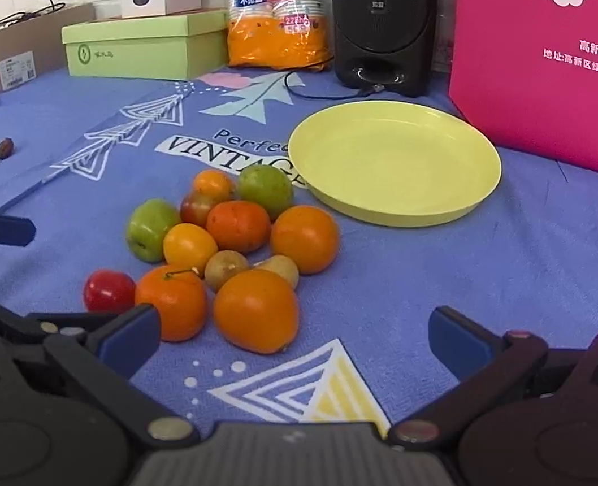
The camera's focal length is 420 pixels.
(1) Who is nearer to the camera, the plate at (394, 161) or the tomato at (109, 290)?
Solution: tomato
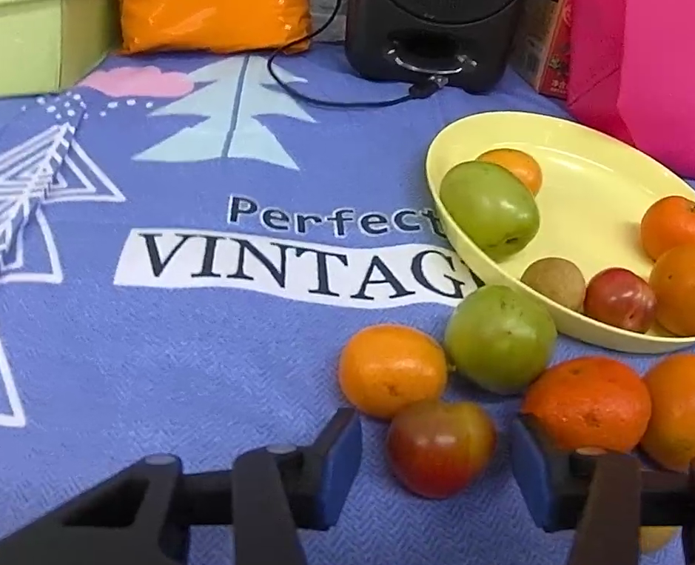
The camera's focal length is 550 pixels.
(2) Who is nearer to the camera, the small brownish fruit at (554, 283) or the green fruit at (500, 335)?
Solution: green fruit
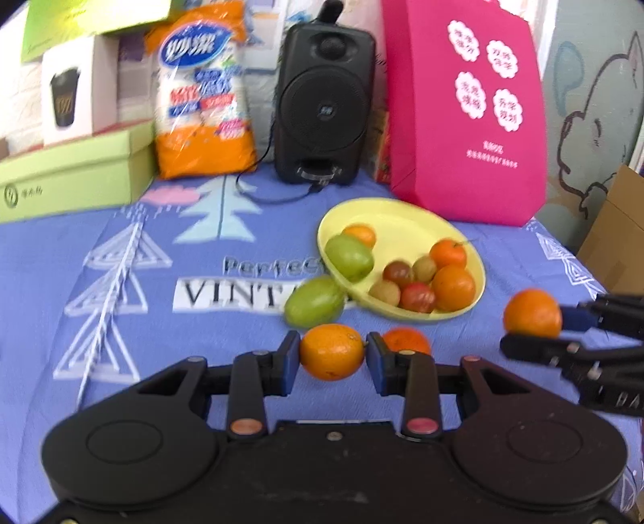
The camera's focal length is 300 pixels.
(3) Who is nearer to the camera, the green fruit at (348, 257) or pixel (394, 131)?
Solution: green fruit at (348, 257)
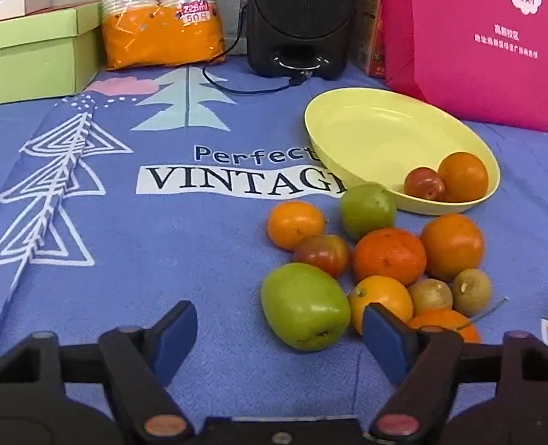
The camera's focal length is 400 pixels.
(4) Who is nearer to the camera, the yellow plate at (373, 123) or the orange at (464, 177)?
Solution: orange
